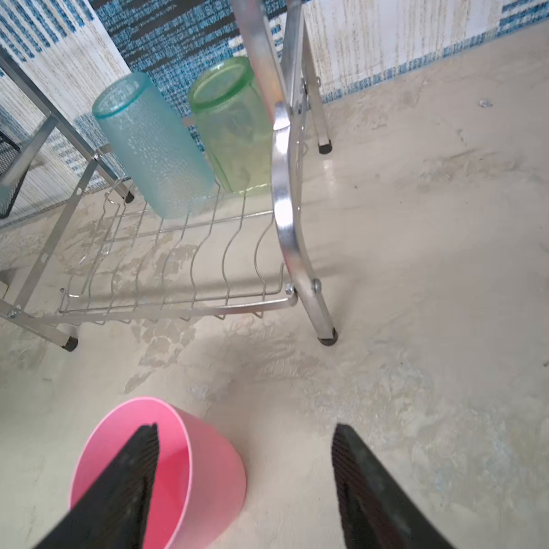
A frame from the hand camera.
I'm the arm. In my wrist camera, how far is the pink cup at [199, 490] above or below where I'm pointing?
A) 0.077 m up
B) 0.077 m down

B)

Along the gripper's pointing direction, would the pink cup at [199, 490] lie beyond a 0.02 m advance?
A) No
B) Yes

B)

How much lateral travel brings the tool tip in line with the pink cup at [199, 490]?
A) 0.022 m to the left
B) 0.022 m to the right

A)

